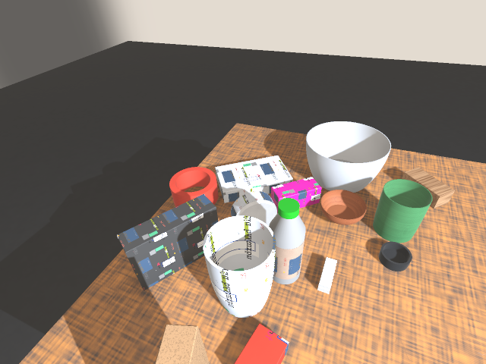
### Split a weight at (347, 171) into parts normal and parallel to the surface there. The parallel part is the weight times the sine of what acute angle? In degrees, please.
84 degrees

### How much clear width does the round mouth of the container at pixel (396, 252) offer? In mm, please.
42 mm

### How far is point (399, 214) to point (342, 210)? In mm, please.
121 mm

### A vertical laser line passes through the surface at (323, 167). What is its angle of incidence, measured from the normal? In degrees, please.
82 degrees

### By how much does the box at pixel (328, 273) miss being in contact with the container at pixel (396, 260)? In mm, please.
80 mm

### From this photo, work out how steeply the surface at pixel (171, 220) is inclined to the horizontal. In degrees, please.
0 degrees

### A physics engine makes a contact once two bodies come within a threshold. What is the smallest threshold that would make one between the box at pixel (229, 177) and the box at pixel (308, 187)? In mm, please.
23 mm

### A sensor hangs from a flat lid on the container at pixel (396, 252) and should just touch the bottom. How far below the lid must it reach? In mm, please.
15 mm

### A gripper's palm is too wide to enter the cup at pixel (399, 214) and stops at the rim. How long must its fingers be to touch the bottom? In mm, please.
83 mm

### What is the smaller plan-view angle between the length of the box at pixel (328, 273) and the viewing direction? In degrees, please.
26 degrees

